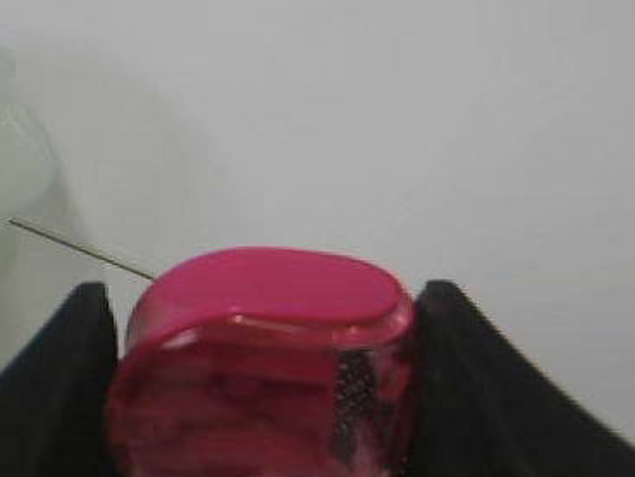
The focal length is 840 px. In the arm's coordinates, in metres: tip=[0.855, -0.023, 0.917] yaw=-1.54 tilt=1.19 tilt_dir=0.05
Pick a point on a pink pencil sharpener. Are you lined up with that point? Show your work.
Pink pencil sharpener: at (264, 384)
Going straight down, the gripper lands at: (258, 304)
Offset right in the picture ~ 0.000 m
Offset up in the picture ~ -0.018 m
Picture right, in the arm's axes = (cos(yaw), sin(yaw)) = (cos(-1.54), sin(-1.54)) = (0.031, -1.000)
Picture up, in the arm's axes = (-sin(yaw), cos(yaw)) = (1.000, 0.031)
Move = offset right * picture right + offset up * picture up = 0.000 * (0.031, -1.000) + (-0.018) * (1.000, 0.031) = (-0.018, -0.001) m
Goal = tip + move = (0.855, -0.023) + (-0.018, -0.001) = (0.837, -0.024) m
Distance to move = sqrt((-0.018)**2 + (-0.001)**2) = 0.018 m
Lined up (within 0.02 m)? 0.018 < 0.02, so yes
